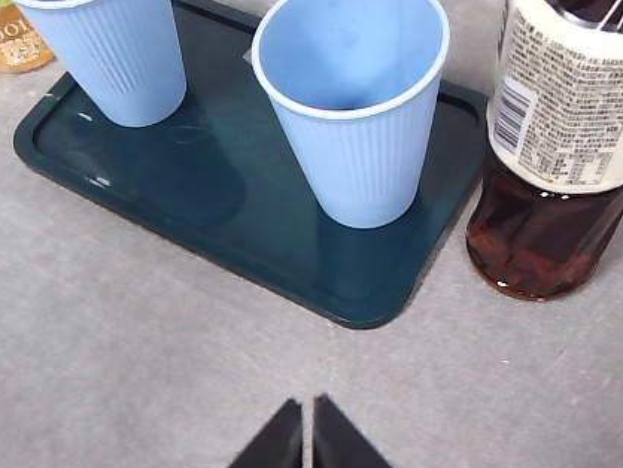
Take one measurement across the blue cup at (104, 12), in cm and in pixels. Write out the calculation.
Actual size ≈ 7.0 cm
Opposite edges: (34, 26), (169, 0)
Apparent size = √((169 − 34)² + (26 − 0)²) = 137 px
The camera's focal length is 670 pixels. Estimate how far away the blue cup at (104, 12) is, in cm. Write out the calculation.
Depth = focal length × actual size ÷ apparent size = 670 × 7.0 ÷ 137 = 34.2 cm
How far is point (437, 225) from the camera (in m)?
0.357
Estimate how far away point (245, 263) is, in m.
0.364
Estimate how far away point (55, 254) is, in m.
0.388
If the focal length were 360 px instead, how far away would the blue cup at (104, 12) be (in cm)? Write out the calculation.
Depth = focal length × actual size ÷ apparent size = 360 × 7.0 ÷ 137 = 18.4 cm
